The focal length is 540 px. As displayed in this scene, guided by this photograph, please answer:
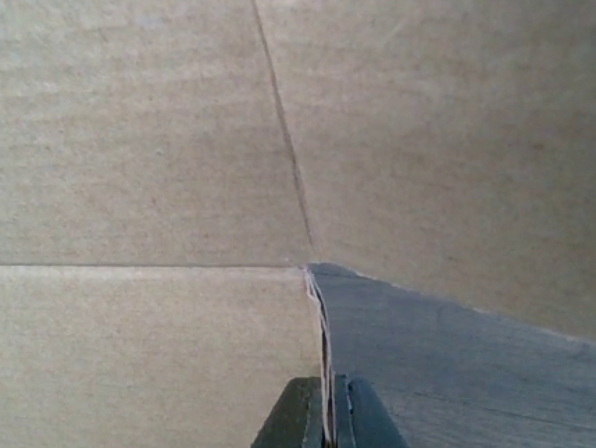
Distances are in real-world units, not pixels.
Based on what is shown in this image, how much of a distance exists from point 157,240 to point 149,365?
3.0 centimetres

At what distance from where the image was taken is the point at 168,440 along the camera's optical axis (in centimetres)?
12.2

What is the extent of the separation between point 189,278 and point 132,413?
0.135ft

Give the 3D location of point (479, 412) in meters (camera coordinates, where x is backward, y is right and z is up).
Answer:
(-0.281, 0.095, -0.099)

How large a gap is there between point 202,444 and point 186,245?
0.051 meters

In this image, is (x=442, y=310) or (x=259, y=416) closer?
(x=259, y=416)

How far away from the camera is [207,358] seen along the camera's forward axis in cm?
10.6

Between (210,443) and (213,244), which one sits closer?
(213,244)

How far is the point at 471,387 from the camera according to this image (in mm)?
292

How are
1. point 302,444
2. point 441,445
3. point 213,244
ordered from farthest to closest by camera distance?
point 441,445
point 213,244
point 302,444

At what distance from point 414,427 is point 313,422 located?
0.229m

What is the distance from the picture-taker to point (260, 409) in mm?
110

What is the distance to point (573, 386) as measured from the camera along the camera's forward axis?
28.0 centimetres

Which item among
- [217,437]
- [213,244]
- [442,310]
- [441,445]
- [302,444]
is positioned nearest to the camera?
[302,444]

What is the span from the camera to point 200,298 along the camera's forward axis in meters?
0.100

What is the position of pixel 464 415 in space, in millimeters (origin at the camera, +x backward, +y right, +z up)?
(-281, 87, -100)

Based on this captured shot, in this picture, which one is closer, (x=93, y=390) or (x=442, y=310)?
(x=93, y=390)

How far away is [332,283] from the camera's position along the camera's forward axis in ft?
1.197

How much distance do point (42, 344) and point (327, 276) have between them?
266 millimetres

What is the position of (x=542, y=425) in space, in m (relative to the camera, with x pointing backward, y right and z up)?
(-0.269, 0.124, -0.102)

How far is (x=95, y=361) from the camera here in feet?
0.373

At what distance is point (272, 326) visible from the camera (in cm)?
10.0
